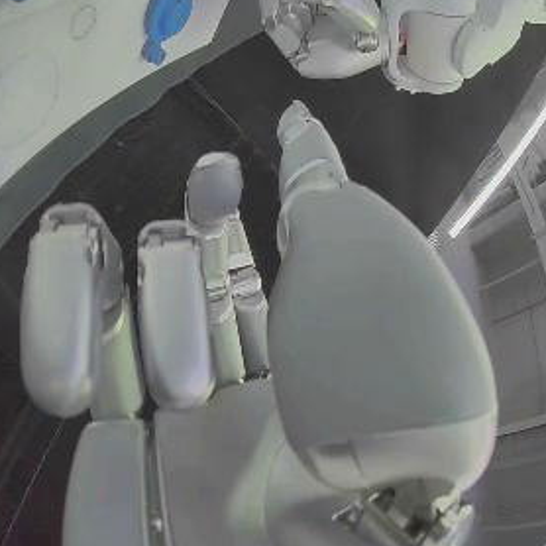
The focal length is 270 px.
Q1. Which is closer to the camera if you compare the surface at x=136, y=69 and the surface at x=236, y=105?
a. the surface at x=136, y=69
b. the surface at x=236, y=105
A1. a

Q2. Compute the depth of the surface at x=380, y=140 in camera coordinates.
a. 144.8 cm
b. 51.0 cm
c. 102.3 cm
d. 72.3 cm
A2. c

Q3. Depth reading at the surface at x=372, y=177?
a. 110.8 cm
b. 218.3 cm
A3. a

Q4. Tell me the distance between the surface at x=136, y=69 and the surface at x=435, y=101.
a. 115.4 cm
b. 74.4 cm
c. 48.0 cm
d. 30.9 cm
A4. a

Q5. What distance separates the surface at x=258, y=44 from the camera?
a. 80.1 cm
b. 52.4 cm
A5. a

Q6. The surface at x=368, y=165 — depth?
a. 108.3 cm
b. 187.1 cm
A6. a

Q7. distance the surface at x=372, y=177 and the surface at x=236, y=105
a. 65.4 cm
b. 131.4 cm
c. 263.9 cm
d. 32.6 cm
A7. a

